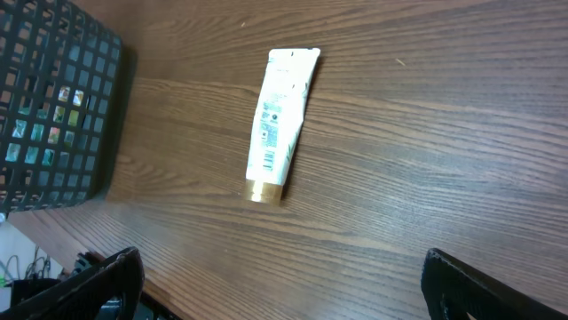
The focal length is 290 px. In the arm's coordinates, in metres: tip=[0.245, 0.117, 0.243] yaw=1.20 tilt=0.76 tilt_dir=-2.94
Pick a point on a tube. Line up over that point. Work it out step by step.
Tube: pixel (280, 107)
Where the gripper would land: (386, 228)
Offset right in the image ~ -0.117 m
Offset up in the image ~ 0.150 m
Image right, in the arm's axes = (cos(yaw), sin(yaw)) = (cos(1.20), sin(1.20)) = (0.362, 0.932)
Image up, in the arm's axes = (-sin(yaw), cos(yaw)) = (-0.932, 0.362)
Move = offset right * image right + offset up * image up = -0.117 * (0.362, 0.932) + 0.150 * (-0.932, 0.362) = (-0.182, -0.055) m
Goal = tip + move = (0.245, 0.117) + (-0.182, -0.055) = (0.063, 0.062) m
Distance to move = sqrt((-0.182)**2 + (-0.055)**2) = 0.190 m
Already lined up (within 0.02 m)? 0.190 >= 0.02, so no
